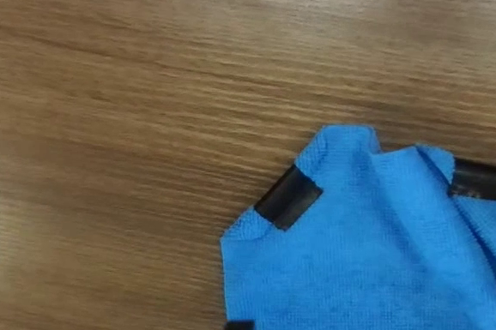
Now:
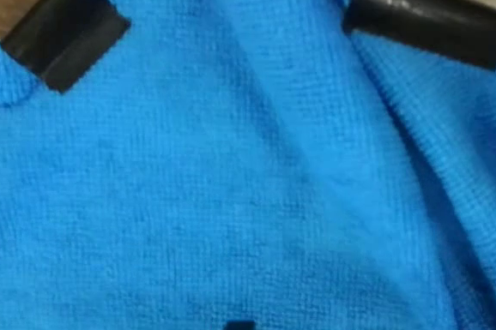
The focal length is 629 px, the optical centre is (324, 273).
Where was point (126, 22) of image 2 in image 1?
[321, 190]
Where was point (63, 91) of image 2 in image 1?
[285, 229]
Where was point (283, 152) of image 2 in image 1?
[412, 255]
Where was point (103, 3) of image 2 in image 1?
[308, 181]
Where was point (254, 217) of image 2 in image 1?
[395, 293]
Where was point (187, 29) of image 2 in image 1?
[356, 192]
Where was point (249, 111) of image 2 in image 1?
[392, 234]
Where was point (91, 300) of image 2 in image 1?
out of view
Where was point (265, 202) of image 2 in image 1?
[401, 284]
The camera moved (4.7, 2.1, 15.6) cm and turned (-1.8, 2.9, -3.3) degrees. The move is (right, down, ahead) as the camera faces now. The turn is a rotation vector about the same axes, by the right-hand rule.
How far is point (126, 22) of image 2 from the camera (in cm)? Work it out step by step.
Match in image 1: (321, 190)
Lens distortion: small
Corrected for the turn = (321, 190) rotated by (1.8, -2.9, 3.3) degrees = (294, 169)
Disparity in x = 294 − 126 = 168 px
Pixels from centre = 294 − 324 = -30 px
Depth = (focal length × move right − pixels from centre × move ahead) / disparity = (629 × 4.7 − (-30) × 15.6) / 168 = (2956.3 − (-468)) / 168 = 3424.3 / 168 = 20.4 cm
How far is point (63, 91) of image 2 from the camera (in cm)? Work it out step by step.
Match in image 1: (285, 229)
Lens distortion: small
Corrected for the turn = (285, 229) rotated by (1.8, -2.9, 3.3) degrees = (256, 206)
Disparity in x = 256 − 63 = 193 px
Pixels from centre = 256 − 324 = -68 px
Depth = (focal length × move right − pixels from centre × move ahead) / disparity = (629 × 4.7 − (-68) × 15.6) / 193 = (2956.3 − (-1060.8)) / 193 = 4017.1 / 193 = 20.8 cm
